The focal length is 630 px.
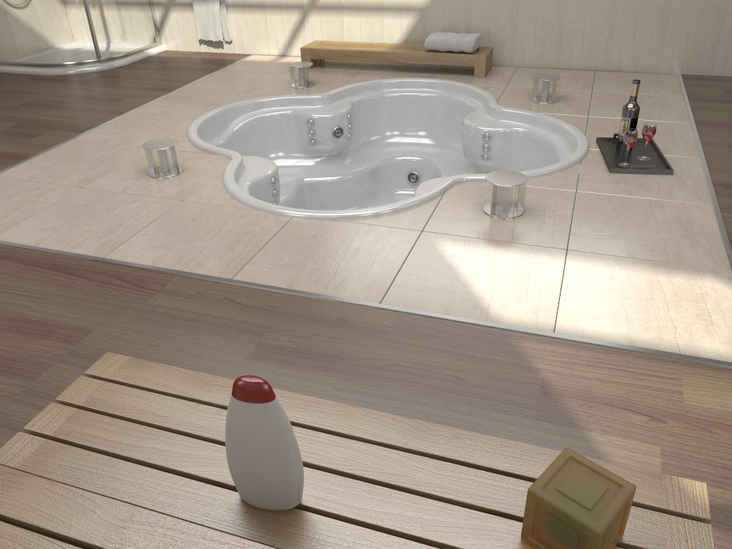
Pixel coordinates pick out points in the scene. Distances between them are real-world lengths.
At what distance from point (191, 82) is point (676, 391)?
3620 millimetres

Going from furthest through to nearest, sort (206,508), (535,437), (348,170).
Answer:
(348,170) → (535,437) → (206,508)

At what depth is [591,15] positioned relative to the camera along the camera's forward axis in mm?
3984

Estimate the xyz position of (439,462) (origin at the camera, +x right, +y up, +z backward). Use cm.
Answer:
(14, -35, -117)

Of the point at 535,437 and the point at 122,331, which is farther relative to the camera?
the point at 122,331

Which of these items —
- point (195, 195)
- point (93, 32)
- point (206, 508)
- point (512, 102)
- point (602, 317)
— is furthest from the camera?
point (93, 32)

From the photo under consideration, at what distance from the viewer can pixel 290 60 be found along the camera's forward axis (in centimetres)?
466

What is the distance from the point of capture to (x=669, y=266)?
6.58 feet

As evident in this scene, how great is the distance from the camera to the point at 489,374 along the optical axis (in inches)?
62.6

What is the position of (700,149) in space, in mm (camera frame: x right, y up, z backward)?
(1509, 562, -2856)

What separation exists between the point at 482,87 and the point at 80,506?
135 inches

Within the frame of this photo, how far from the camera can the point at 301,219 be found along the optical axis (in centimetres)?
238

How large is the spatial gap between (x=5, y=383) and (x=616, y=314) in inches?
64.9

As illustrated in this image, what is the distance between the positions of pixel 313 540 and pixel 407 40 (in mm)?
3998

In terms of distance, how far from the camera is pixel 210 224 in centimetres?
237

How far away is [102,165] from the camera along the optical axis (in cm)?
293

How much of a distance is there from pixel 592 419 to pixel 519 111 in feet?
7.52

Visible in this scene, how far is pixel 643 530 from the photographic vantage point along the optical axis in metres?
1.04

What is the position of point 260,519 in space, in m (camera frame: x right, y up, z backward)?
(-0.18, -0.42, -1.08)

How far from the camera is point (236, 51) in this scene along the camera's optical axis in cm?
491

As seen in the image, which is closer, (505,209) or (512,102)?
(505,209)

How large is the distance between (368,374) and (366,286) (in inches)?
16.5

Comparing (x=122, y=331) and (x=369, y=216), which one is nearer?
(x=122, y=331)
